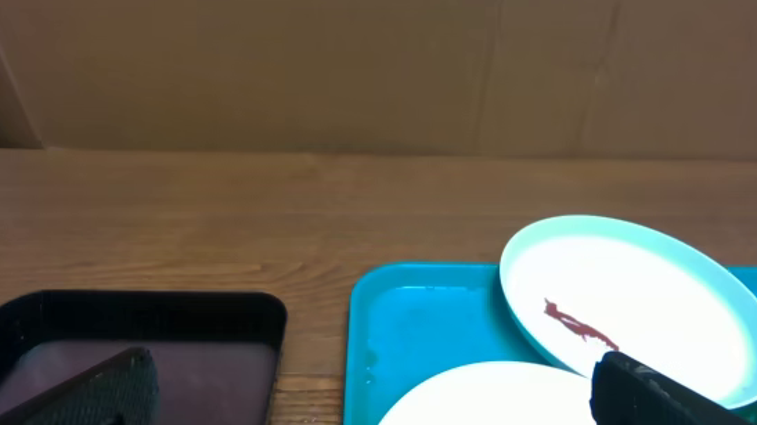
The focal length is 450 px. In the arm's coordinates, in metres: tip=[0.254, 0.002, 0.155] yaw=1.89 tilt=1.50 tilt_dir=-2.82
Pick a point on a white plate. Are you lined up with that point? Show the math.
White plate: pixel (485, 420)
Spot straight below the gripper: below the picture
Gap right in the picture ≈ 0.072 m
Gap up in the picture ≈ 0.103 m
Picture right, in the arm's axes = (cos(yaw), sin(yaw)) = (cos(1.89), sin(1.89)) = (-0.314, 0.949)
Picture up, in the arm's axes = (-sin(yaw), cos(yaw)) = (-0.949, -0.314)
Move = gap right × picture right + gap up × picture up = 0.072 × (-0.314, 0.949) + 0.103 × (-0.949, -0.314) = (-0.120, 0.036) m
New position = tip + move = (0.254, 0.002) + (-0.120, 0.036) = (0.134, 0.038) m
Length of the move = √((-0.120)² + 0.036²) = 0.125 m
Lined up (within 0.02 m)? 0.125 ≥ 0.02, so no
